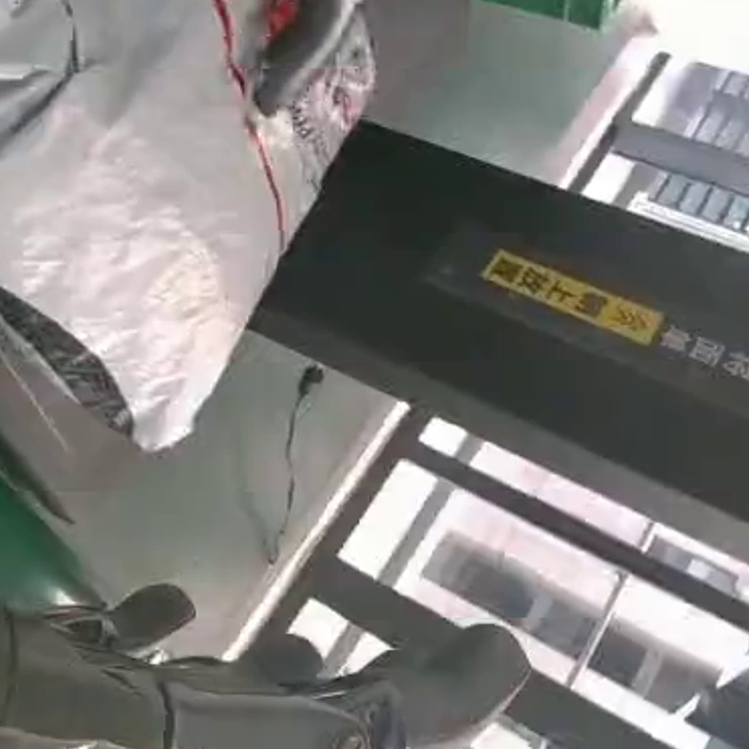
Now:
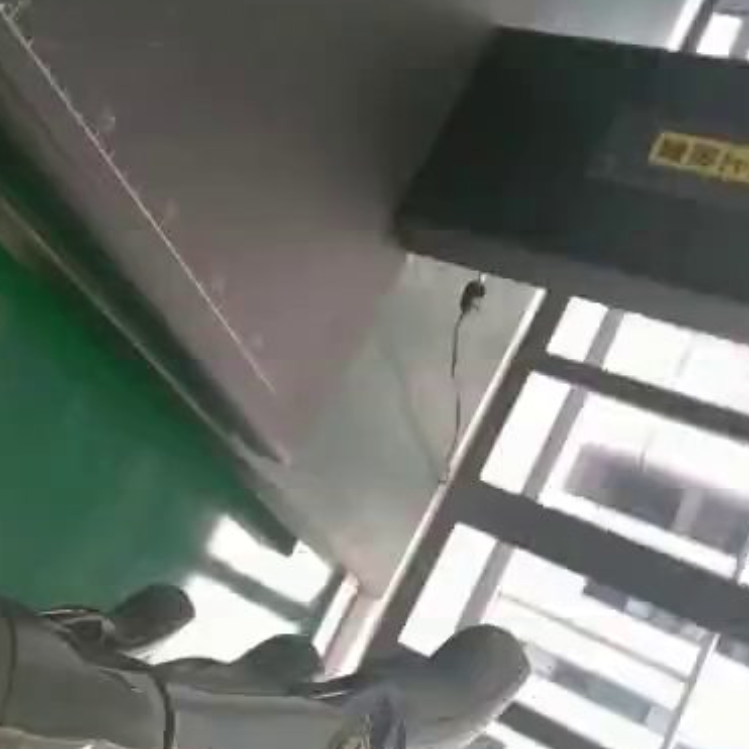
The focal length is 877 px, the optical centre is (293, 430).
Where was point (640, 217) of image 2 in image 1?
[468, 330]
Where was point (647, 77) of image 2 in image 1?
[488, 196]
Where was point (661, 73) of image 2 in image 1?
[501, 194]
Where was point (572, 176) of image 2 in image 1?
[411, 280]
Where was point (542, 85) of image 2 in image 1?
[397, 188]
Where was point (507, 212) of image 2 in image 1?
[344, 306]
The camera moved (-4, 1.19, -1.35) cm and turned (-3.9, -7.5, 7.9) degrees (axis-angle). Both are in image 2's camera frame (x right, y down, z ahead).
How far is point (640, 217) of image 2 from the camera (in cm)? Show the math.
Same point in image 1: (468, 330)
Lens distortion: small
Without the rotation = (468, 330) rotated by (3.9, 7.5, -7.9) degrees = (573, 232)
Shift in x = 573 − 640 = -67 px
Pixels from centre = 573 − 293 = 280 px
Depth = (focal length × move right − pixels from centre × move ahead) / shift = (877 × (-4) − 280 × (-1.35)) / (-67) = (-3508 − (-378)) / (-67) = -3130 / (-67) = 46.7 cm
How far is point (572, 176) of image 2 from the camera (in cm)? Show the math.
Same point in image 1: (411, 280)
Lens distortion: small
Without the rotation = (411, 280) rotated by (3.9, 7.5, -7.9) degrees = (506, 190)
Shift in x = 506 − 572 = -66 px
Pixels from centre = 506 − 293 = 213 px
Depth = (focal length × move right − pixels from centre × move ahead) / shift = (877 × (-4) − 213 × (-1.35)) / (-66) = (-3508 − (-287.55)) / (-66) = -3220.45 / (-66) = 48.8 cm
